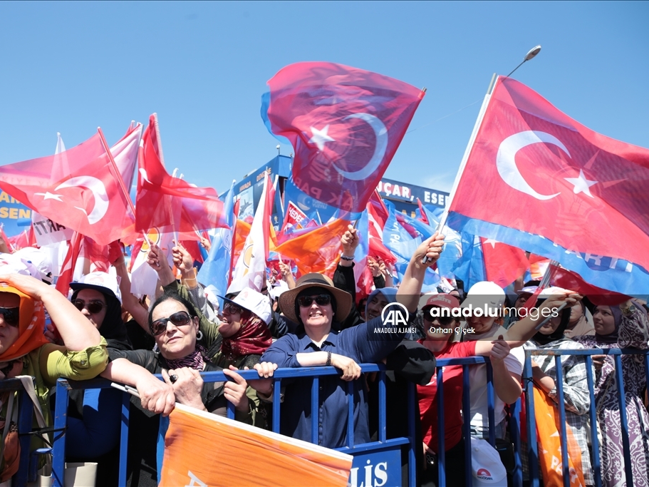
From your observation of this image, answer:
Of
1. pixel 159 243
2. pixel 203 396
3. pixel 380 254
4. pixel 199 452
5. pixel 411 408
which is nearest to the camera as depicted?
pixel 199 452

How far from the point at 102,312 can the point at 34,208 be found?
5.91 feet

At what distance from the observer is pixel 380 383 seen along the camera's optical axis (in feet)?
9.90

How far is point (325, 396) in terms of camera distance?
2.86 metres

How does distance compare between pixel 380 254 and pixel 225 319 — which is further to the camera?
pixel 380 254

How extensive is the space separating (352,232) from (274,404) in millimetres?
2232

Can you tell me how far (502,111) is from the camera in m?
3.85

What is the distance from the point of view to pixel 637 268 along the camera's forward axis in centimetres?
346

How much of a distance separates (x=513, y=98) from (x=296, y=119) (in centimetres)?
176

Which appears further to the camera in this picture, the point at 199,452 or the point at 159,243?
the point at 159,243

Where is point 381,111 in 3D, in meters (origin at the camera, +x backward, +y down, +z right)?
(-4.07, -1.10, 0.48)

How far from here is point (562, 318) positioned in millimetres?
4100

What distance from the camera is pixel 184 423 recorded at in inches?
84.7

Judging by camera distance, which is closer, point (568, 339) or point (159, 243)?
point (568, 339)

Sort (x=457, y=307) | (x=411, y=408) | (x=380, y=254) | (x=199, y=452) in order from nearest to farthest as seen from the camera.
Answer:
(x=199, y=452) → (x=411, y=408) → (x=457, y=307) → (x=380, y=254)

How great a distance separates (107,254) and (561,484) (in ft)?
15.4

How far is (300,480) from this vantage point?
218 cm

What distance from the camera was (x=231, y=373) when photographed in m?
2.52

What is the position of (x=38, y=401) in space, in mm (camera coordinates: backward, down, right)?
(-2303, 760, -1383)

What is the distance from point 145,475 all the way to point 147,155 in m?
3.48

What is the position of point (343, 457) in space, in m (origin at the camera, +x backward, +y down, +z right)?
(-2.23, 0.98, 0.08)

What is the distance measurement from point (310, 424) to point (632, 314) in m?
2.75

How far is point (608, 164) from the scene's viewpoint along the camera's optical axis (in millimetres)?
3765
